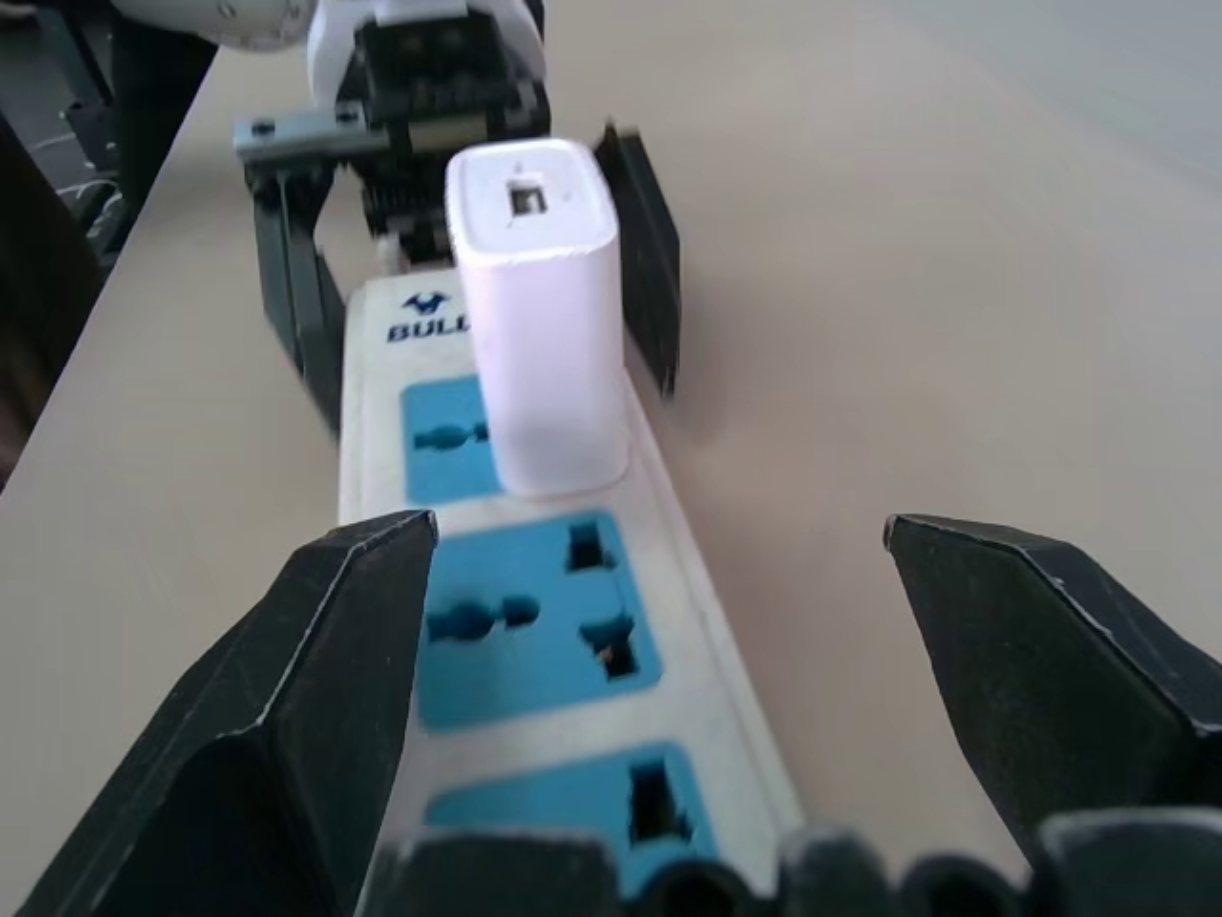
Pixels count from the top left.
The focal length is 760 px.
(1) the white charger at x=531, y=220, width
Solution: To grasp the white charger at x=531, y=220, the gripper must open about 25 millimetres.
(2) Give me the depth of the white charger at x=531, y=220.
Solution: Seen from the camera, the white charger at x=531, y=220 lies at a depth of 125 millimetres.
